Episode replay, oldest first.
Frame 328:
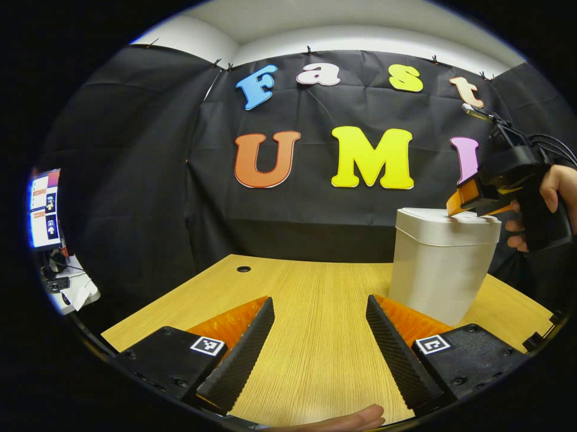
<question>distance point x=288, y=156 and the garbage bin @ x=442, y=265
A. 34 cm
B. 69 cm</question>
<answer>B.</answer>
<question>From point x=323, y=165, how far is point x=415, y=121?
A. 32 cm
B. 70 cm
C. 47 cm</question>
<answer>C.</answer>
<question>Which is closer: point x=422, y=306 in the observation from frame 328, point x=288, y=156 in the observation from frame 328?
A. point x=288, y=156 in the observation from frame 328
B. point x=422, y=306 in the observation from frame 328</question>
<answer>B.</answer>
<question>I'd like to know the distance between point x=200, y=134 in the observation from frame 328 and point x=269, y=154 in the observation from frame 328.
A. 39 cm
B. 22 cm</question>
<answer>A.</answer>
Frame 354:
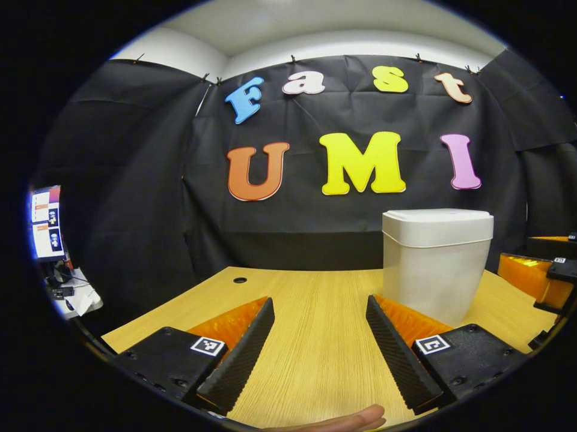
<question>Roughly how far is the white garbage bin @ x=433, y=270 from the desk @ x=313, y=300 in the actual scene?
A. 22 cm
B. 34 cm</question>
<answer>B.</answer>
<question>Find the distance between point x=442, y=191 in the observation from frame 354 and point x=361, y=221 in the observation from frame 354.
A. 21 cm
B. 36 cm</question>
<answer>B.</answer>
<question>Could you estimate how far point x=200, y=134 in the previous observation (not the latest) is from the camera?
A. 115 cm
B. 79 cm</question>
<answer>B.</answer>
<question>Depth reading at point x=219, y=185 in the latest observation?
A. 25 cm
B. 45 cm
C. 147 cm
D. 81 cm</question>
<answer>D.</answer>
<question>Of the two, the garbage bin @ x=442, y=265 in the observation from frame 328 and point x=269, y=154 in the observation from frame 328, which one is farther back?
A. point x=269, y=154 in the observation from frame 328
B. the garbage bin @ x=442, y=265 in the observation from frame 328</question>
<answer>A.</answer>
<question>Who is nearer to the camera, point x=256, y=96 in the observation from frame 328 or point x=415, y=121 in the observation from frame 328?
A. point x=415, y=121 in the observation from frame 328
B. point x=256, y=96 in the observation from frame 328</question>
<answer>A.</answer>
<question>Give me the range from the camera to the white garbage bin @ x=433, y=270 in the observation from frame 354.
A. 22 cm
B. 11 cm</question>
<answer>A.</answer>
